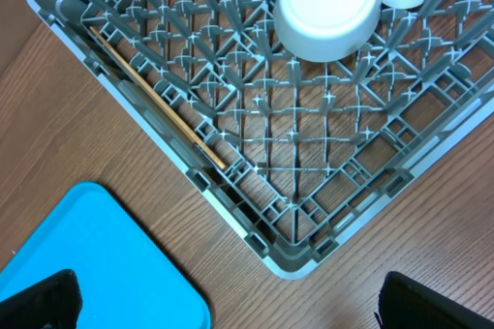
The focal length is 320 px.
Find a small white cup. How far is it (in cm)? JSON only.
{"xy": [323, 27], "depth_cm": 31.5}
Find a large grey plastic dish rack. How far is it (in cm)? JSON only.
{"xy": [294, 230], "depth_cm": 39.9}
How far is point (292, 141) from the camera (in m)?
0.407
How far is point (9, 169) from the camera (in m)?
0.533
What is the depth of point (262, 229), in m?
0.403
